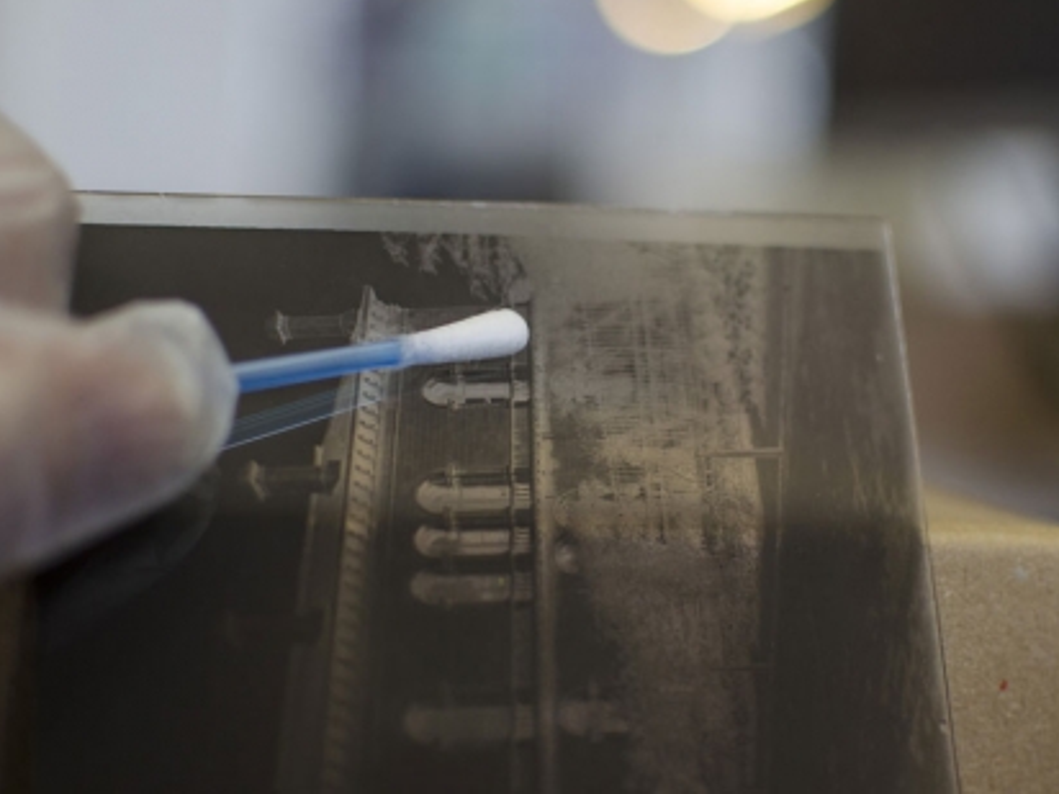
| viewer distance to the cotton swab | 0.171 m. |
